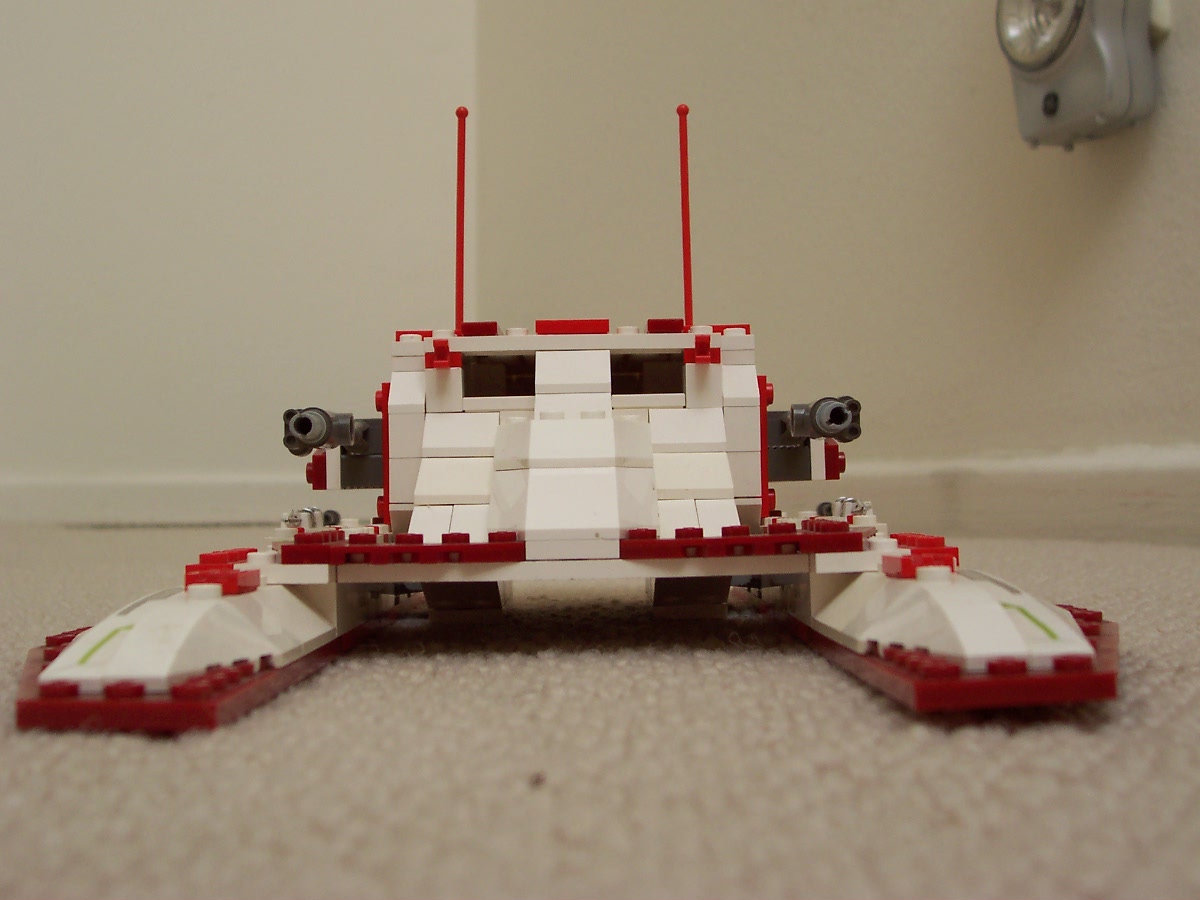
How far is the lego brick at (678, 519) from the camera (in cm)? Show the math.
Opposite edges: (658, 518), (698, 518)
Physical size: about 0.8 cm
Size in pixels = 698 - 658 = 40 px
Focal length: about 1590 px
Depth = focal length * physical size / size in pixels = 1590 * 0.8 / 40 = 31.8 cm
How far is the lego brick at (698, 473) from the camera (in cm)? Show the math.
Opposite edges: (654, 477), (732, 476)
Physical size: about 1.6 cm
Size in pixels = sqrt((732 - 654)^2 + (477 - 476)^2) = 78 px
Depth = focal length * physical size / size in pixels = 1590 * 1.6 / 78 = 32.6 cm
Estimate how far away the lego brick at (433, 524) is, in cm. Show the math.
Opposite edges: (409, 524), (450, 524)
Physical size: about 0.8 cm
Size in pixels = 450 - 409 = 41 px
Depth = focal length * physical size / size in pixels = 1590 * 0.8 / 41 = 31.0 cm
